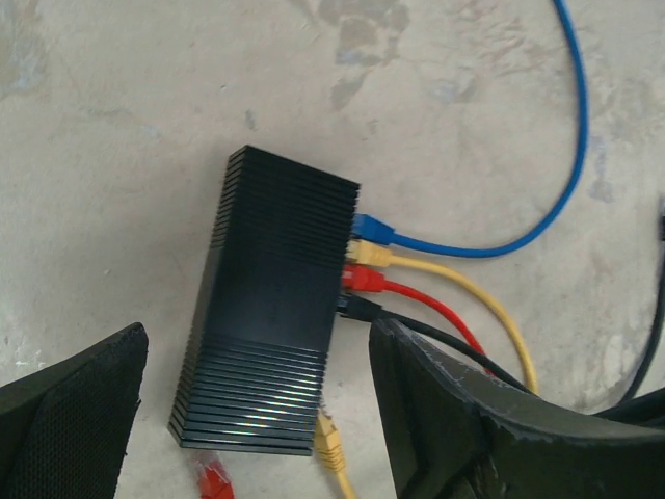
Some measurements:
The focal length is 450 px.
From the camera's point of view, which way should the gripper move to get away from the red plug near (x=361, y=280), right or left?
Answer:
left
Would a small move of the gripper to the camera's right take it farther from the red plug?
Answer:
no
